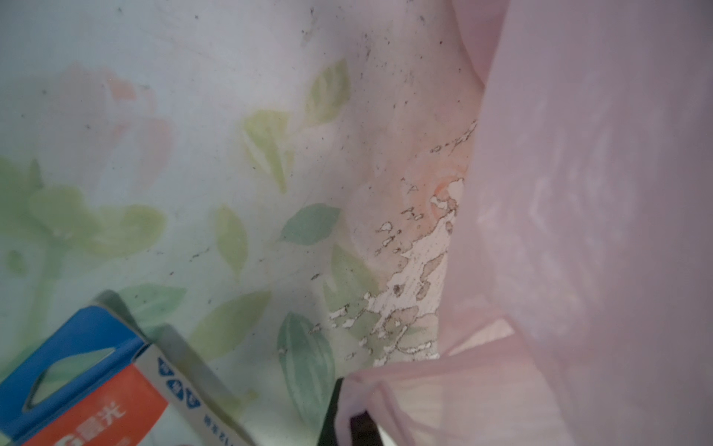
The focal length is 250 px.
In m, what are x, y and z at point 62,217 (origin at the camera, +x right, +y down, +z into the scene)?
(-0.096, -0.009, 0.085)

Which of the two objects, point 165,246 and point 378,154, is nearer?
point 165,246

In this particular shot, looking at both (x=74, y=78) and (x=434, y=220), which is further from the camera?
(x=434, y=220)

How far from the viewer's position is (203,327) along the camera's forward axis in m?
0.099

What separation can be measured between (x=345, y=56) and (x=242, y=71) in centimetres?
4.5

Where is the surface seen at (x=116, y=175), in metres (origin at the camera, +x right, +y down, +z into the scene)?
(-0.082, -0.023, 0.089)

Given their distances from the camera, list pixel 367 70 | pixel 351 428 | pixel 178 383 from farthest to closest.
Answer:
pixel 367 70 > pixel 178 383 > pixel 351 428

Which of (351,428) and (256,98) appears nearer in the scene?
(351,428)

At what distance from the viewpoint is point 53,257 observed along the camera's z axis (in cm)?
8.4

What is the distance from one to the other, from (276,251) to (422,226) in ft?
0.238

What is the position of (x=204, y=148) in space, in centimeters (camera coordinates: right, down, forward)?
(-5.5, -3.4, 9.7)

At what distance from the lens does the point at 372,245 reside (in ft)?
0.392

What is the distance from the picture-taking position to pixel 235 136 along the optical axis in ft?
0.327

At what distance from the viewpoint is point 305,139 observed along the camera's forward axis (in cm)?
10.8

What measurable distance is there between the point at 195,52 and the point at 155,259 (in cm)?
7.4

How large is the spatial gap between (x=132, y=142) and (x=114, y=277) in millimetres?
46

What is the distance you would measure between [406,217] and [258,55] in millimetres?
91

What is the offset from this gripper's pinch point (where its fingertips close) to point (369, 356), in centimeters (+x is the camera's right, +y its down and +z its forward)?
(1.2, 0.0, 2.7)

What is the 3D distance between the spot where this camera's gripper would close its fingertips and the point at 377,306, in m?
0.039

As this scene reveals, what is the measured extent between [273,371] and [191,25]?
0.131 m

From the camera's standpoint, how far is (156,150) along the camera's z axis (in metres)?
0.092

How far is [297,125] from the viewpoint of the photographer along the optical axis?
0.107m

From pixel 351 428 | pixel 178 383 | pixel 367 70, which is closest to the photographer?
pixel 351 428

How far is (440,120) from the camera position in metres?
0.128

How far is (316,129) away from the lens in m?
0.109

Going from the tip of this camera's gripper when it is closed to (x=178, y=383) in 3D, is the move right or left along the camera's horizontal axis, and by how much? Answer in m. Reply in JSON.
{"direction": "left", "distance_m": 0.061}

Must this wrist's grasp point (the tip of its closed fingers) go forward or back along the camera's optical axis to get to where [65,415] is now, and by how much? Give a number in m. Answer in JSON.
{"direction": "back", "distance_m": 0.020}
